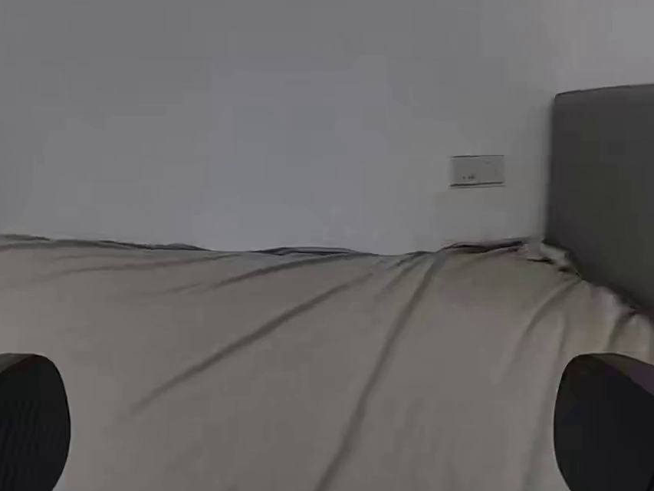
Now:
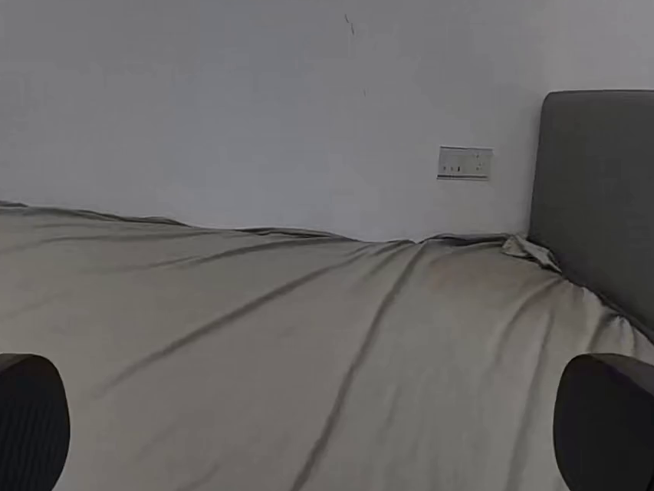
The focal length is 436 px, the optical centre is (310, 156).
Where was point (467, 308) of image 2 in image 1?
[484, 315]
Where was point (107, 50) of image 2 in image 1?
[117, 82]
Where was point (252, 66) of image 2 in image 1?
[260, 89]
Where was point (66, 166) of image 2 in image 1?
[84, 198]
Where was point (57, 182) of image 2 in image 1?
[77, 214]
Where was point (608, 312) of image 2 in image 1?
[626, 311]
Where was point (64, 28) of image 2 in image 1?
[74, 63]
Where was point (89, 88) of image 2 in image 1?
[102, 120]
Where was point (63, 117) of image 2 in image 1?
[78, 150]
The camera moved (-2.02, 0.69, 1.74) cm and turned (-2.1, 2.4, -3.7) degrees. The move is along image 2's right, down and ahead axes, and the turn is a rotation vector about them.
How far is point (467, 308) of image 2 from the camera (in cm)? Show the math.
Same point in image 1: (484, 315)
Lens distortion: too large to triangulate
Estimated depth ≈ 85.7 cm
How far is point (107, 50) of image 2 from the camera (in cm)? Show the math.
Same point in image 1: (117, 82)
Lens distortion: too large to triangulate
Estimated depth ≈ 128.2 cm
